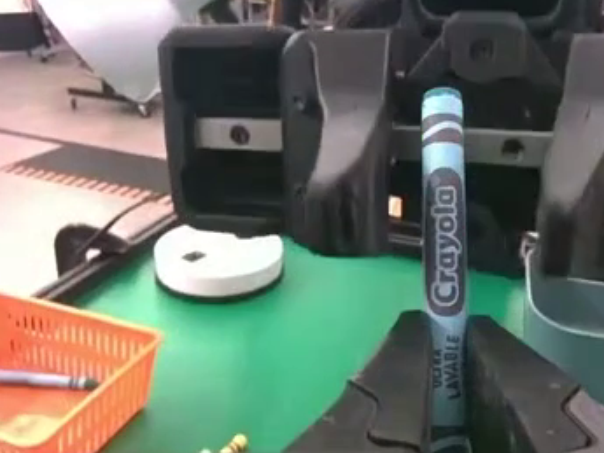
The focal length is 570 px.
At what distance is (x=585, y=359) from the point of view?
0.38m

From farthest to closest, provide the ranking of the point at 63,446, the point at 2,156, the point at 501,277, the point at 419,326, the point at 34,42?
the point at 34,42 > the point at 2,156 > the point at 501,277 > the point at 63,446 > the point at 419,326

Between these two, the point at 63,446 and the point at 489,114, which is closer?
the point at 489,114

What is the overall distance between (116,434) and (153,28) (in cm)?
31.0

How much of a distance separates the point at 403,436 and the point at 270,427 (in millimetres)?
360

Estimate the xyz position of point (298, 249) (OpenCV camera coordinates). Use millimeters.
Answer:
(-2, 26, 643)

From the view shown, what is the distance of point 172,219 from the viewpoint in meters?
0.68

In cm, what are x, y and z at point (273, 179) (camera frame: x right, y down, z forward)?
(-0.8, -1.5, 18.2)

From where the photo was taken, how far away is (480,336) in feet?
0.29

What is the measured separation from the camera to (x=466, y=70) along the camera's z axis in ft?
0.51

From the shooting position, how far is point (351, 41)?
14.5cm

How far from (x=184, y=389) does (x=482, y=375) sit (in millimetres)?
386

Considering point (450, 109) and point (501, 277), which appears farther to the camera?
point (501, 277)

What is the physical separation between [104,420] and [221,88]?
27.3 cm

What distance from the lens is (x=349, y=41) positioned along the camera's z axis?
14.5 centimetres

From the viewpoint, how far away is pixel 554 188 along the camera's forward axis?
0.09m

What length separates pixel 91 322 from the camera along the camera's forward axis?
1.387 ft

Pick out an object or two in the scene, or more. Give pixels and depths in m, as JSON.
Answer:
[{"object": "blue crayon", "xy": [442, 236], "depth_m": 0.103}]
